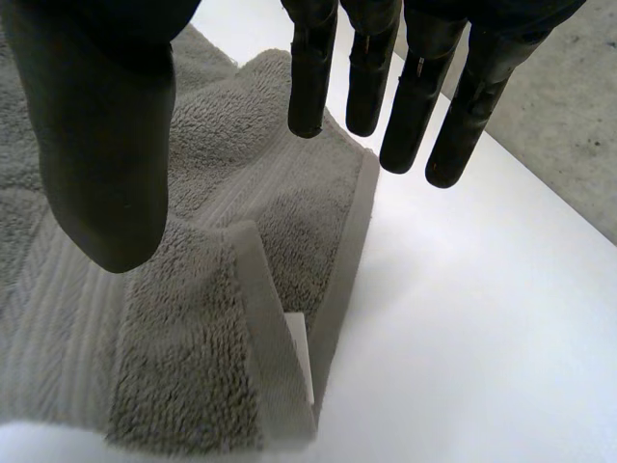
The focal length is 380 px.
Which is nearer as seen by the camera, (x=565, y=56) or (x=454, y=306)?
(x=454, y=306)

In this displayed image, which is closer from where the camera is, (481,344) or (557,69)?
(481,344)

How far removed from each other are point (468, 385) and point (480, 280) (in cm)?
11.4

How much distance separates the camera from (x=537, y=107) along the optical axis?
52.6 cm

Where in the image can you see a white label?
(301, 357)

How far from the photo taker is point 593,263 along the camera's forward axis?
44.1 cm

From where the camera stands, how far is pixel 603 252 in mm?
468

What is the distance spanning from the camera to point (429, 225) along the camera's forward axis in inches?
13.87

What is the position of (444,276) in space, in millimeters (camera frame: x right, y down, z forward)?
(117, 40, 316)

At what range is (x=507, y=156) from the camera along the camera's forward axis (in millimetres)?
541

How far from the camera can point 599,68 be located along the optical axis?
469mm

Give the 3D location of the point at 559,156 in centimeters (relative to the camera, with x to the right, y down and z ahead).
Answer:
(35.3, -9.9, 52.2)

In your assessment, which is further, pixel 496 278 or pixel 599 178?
pixel 599 178

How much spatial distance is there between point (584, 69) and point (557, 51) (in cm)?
4.2

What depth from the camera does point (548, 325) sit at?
1.054ft

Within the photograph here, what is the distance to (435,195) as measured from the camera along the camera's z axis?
0.39 m

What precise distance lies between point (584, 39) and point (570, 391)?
0.44m

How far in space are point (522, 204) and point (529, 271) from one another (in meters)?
0.13
